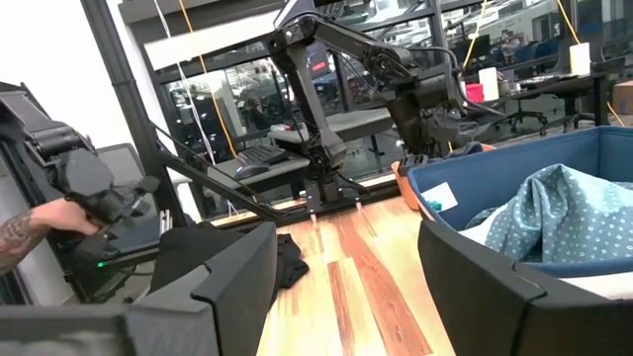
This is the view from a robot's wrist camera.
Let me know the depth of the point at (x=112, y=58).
25.3 inches
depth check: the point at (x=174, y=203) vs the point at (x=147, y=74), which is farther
The point at (x=147, y=74)
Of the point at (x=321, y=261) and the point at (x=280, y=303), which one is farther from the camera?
The point at (x=321, y=261)
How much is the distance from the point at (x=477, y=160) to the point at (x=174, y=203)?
24.2 inches
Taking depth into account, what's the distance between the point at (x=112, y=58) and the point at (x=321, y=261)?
22.8 inches
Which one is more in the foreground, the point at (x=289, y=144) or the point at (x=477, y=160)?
The point at (x=477, y=160)
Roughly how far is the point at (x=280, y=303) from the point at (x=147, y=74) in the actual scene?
137.3 inches
